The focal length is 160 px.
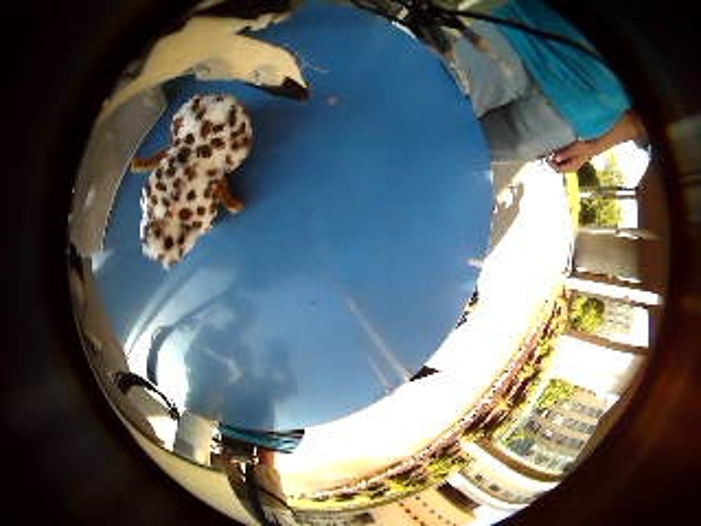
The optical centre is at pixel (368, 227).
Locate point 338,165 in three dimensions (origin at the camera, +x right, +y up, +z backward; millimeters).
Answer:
(-34, 98, -193)

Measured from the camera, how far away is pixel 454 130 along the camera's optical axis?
0.261 metres

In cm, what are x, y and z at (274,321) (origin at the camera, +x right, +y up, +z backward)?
(-11.6, -9.9, -18.2)

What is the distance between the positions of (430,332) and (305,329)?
227mm

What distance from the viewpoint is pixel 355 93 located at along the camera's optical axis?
18.9 cm

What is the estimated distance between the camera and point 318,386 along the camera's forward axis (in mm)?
210

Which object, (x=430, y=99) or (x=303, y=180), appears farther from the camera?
(x=430, y=99)

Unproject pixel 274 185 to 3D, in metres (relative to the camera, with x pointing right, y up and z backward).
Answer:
(-0.105, 0.068, -0.170)

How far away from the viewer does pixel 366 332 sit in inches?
9.07

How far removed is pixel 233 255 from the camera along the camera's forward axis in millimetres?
160

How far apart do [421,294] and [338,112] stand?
0.303 meters

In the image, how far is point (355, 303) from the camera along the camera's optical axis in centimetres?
21.9

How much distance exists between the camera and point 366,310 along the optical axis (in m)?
0.227

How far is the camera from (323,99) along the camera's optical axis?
174 mm

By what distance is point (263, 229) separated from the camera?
171mm

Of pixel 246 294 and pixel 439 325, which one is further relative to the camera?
pixel 439 325

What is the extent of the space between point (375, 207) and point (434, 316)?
0.228 metres

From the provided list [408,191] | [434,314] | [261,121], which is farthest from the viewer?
[434,314]

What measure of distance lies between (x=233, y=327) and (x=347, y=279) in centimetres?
16.9

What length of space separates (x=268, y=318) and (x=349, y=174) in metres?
0.212

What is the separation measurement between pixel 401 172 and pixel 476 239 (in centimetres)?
21.8

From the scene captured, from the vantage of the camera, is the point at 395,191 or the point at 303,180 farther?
the point at 395,191

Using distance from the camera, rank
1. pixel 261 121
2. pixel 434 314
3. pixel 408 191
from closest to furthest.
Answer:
1. pixel 261 121
2. pixel 408 191
3. pixel 434 314
